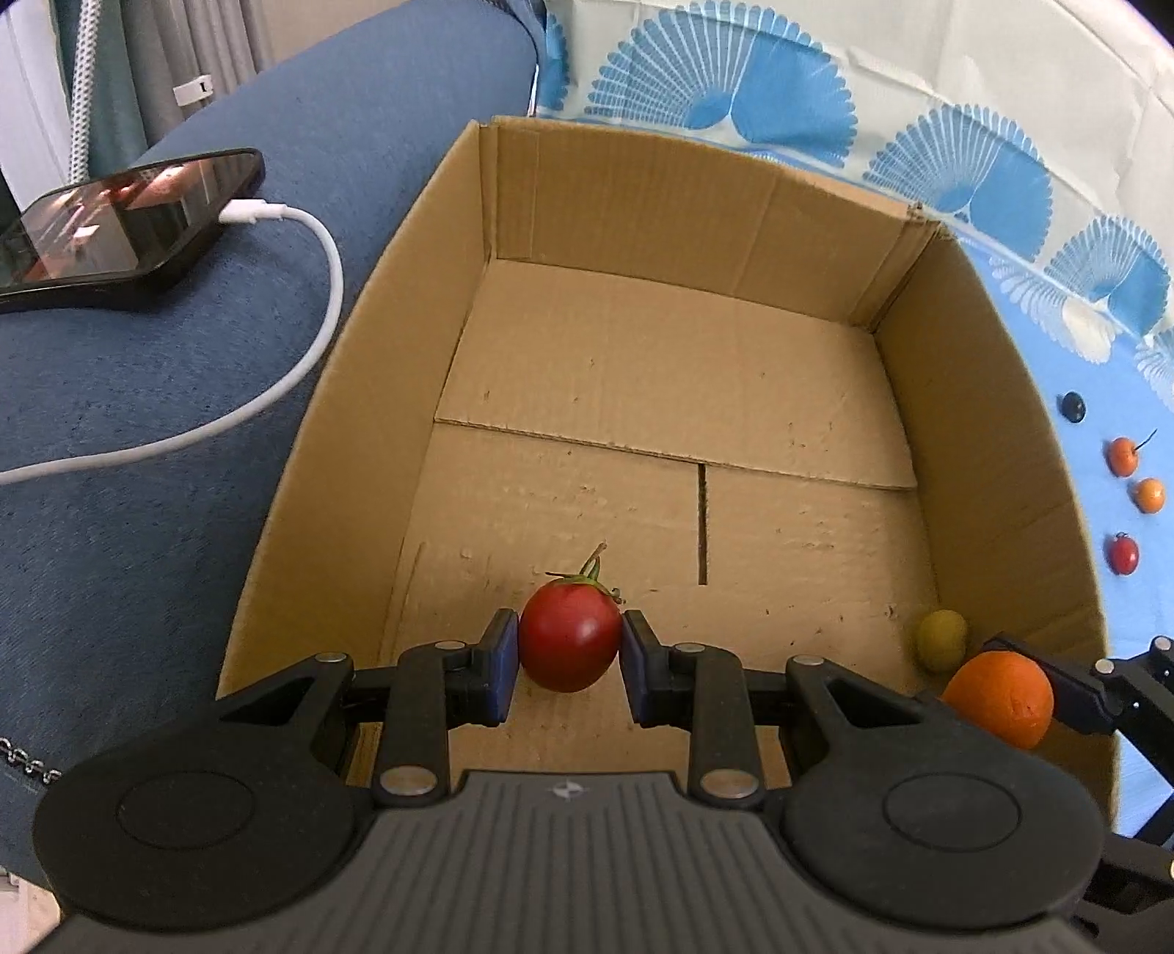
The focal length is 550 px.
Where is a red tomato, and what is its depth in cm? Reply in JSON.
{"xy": [569, 643], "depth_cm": 13.3}
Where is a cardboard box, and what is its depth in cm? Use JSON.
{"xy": [352, 411], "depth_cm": 16.3}
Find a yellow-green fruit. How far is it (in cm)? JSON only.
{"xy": [943, 638], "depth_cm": 20.0}
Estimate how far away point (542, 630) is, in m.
0.135
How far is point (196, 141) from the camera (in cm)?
18.0
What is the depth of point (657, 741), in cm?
19.9
